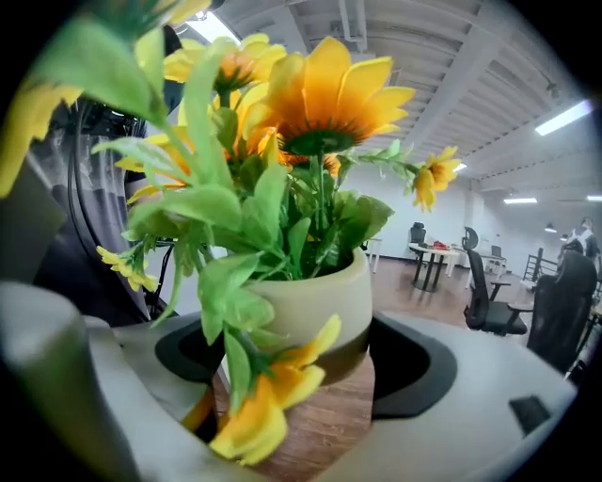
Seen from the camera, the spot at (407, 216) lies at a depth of 11.4 ft.
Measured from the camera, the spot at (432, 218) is 10.7 ft away.
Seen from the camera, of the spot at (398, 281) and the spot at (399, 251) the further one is the spot at (399, 251).
